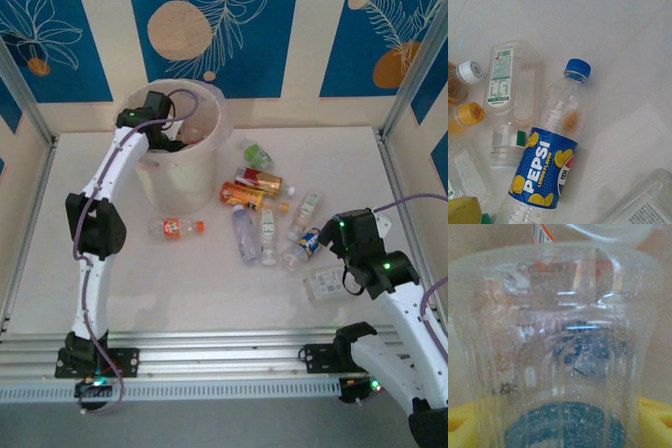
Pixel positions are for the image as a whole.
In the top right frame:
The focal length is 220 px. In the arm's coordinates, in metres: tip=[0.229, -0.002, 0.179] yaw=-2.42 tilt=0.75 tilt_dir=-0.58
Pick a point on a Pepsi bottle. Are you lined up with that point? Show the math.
Pepsi bottle: pixel (546, 170)
Going straight down, the gripper lands at: (620, 195)
Gap right in the picture ≈ -0.069 m
Gap up in the picture ≈ 0.026 m
Picture right, in the arm's axes = (cos(yaw), sin(yaw)) = (cos(-2.42), sin(-2.42)) = (-0.751, -0.661)
Picture up, in the arm's axes = (-sin(yaw), cos(yaw)) = (0.661, -0.751)
Move = gap right × picture right + gap up × picture up = -0.069 × (-0.751, -0.661) + 0.026 × (0.661, -0.751) = (0.069, 0.026) m
Target = tip + move = (0.229, -0.002) + (0.069, 0.026) = (0.298, 0.024) m
Length of the move = √(0.069² + 0.026²) = 0.074 m
Lined up (within 0.02 m)? 0.074 ≥ 0.02, so no
